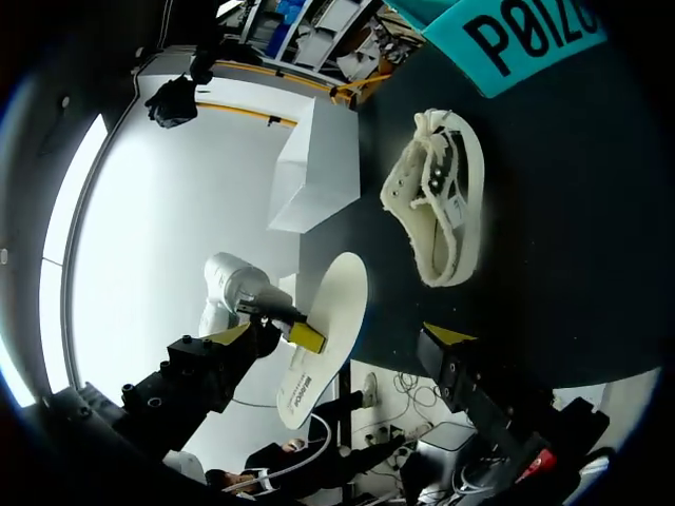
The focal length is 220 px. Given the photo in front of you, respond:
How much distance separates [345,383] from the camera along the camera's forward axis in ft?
5.647

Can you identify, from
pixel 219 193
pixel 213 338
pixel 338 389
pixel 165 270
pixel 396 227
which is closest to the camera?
pixel 213 338

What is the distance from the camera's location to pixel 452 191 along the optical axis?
0.233 m

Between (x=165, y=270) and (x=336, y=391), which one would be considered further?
(x=336, y=391)

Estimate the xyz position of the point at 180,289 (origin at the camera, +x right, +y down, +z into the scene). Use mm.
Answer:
(-1124, 275, 1275)

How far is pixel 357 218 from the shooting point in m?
0.522

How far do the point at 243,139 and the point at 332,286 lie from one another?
1.847 meters

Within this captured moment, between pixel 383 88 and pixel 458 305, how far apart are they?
1.796ft

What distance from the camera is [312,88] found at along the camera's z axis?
1836 mm

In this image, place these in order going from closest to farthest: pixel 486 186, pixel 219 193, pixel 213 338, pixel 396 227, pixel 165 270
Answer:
pixel 213 338, pixel 486 186, pixel 396 227, pixel 165 270, pixel 219 193

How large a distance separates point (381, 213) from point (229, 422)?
6.293 ft

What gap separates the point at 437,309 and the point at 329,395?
1852 millimetres

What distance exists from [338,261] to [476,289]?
0.182 metres

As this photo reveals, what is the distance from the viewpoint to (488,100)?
0.220 m

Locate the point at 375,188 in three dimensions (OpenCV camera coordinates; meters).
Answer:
(0.079, -0.135, 0.465)

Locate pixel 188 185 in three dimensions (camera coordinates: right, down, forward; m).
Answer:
(-1.155, -0.502, 1.368)

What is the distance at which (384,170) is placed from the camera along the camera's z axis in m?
0.445

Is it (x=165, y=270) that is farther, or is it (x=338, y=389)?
(x=338, y=389)

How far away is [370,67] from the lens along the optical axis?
171.5cm

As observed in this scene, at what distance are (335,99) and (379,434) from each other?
296.0cm

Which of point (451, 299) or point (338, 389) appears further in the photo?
point (338, 389)

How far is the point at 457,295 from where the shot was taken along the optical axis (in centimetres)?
27.1

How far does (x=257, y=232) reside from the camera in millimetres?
1605
